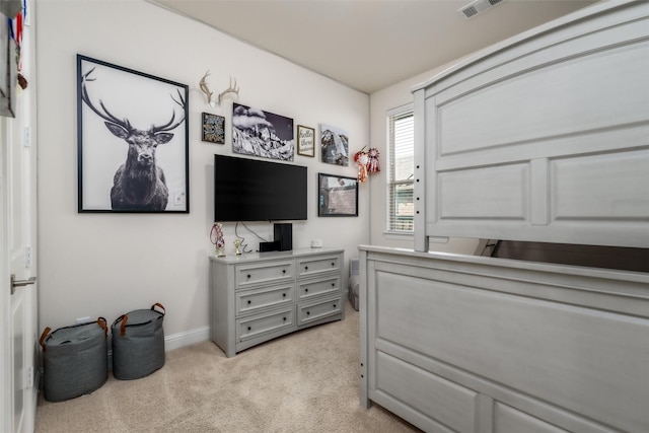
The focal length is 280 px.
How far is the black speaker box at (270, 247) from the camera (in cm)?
305.9
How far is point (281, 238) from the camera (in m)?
3.098
